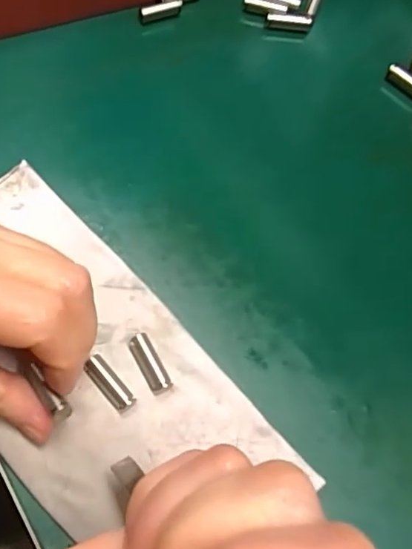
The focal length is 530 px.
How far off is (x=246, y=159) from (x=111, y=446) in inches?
17.48

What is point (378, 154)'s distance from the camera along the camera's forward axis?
0.570 meters

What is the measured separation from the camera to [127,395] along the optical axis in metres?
0.203

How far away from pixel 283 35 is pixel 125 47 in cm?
9.3

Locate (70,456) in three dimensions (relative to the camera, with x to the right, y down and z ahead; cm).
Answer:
(-5.1, 6.8, 19.1)

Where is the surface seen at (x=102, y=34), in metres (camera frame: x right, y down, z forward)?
(-0.062, -0.140, 0.312)

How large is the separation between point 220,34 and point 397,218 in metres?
0.338

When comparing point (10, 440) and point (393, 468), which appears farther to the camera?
point (393, 468)

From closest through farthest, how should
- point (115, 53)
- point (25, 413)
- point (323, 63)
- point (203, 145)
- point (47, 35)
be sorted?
1. point (25, 413)
2. point (47, 35)
3. point (115, 53)
4. point (323, 63)
5. point (203, 145)

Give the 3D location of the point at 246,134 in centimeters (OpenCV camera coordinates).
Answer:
(3.9, -14.5, 57.2)

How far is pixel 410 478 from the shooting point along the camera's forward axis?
58.7 cm

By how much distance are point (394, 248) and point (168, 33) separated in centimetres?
38.5

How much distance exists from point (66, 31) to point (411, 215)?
421 millimetres

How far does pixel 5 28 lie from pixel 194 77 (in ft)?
0.880

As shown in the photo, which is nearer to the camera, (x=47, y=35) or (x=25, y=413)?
(x=25, y=413)

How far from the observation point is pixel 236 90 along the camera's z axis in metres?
0.532

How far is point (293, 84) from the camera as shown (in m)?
0.520

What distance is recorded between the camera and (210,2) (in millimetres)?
327

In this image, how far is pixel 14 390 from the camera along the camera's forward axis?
0.592ft

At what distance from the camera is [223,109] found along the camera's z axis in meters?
0.554

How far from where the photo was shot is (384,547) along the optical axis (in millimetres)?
553

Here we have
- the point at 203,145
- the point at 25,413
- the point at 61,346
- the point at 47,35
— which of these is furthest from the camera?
the point at 203,145

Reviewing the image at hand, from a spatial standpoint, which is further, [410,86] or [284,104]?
[284,104]
